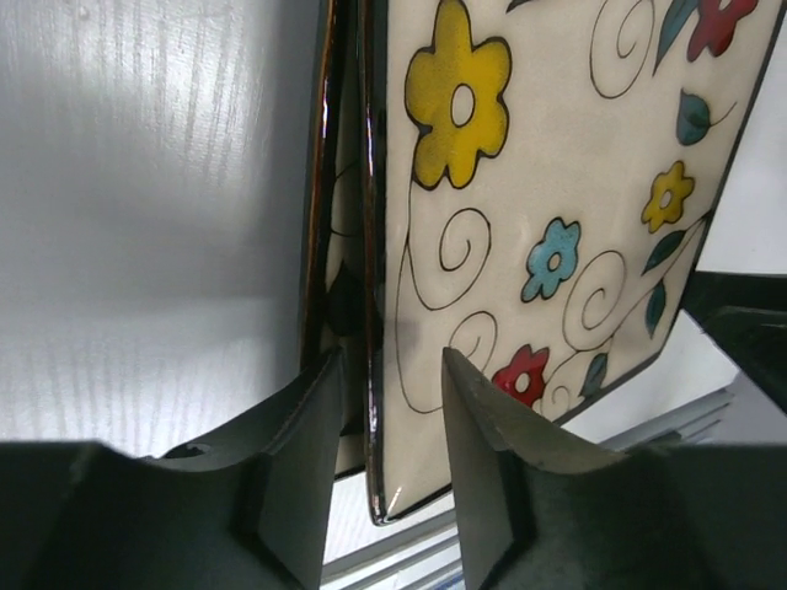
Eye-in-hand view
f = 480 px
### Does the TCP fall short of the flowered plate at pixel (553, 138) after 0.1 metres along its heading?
No.

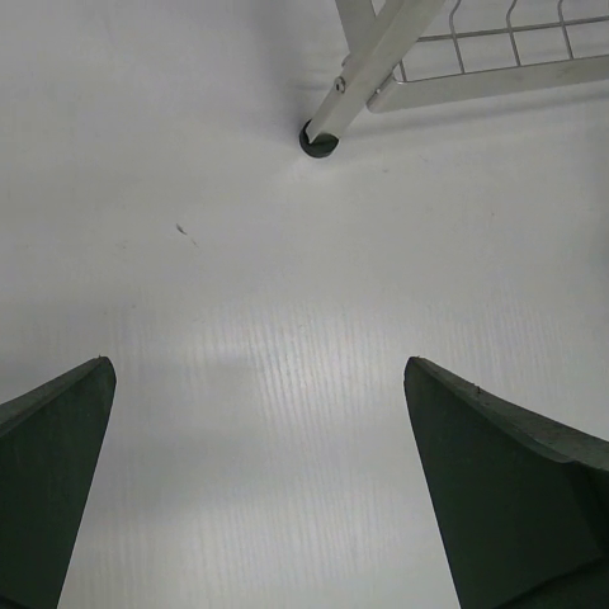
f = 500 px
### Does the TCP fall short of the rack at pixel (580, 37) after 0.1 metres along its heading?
Yes.

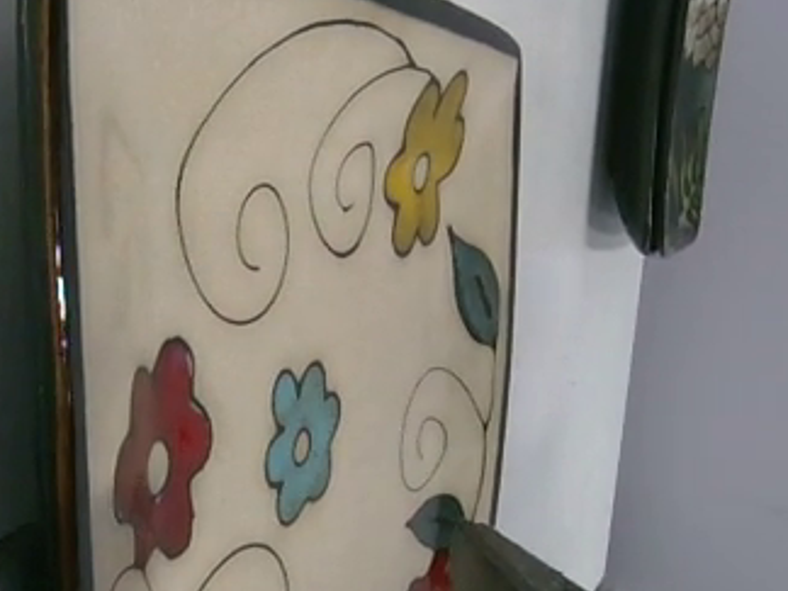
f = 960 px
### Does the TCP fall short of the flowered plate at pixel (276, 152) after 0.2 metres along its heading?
No.

